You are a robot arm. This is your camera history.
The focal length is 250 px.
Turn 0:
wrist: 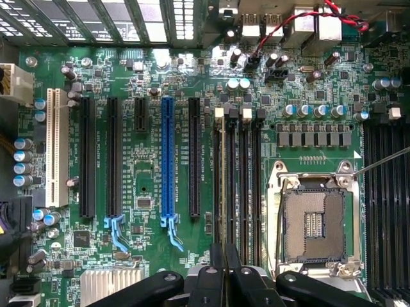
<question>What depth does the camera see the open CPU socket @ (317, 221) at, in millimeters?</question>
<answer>roughly 202 mm</answer>
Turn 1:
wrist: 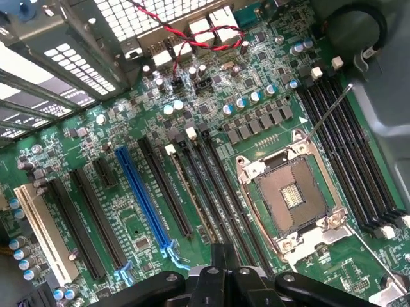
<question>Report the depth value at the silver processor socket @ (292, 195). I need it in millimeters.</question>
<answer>roughly 223 mm</answer>
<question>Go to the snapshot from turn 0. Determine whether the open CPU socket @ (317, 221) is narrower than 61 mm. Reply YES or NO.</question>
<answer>NO</answer>
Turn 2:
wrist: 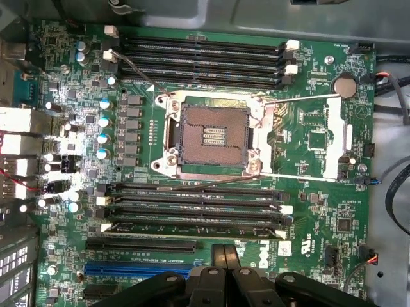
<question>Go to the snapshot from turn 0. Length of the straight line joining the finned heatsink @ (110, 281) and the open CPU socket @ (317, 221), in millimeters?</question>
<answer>roughly 168 mm</answer>
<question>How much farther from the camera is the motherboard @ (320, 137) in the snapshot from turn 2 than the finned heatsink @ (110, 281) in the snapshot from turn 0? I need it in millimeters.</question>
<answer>36 mm</answer>
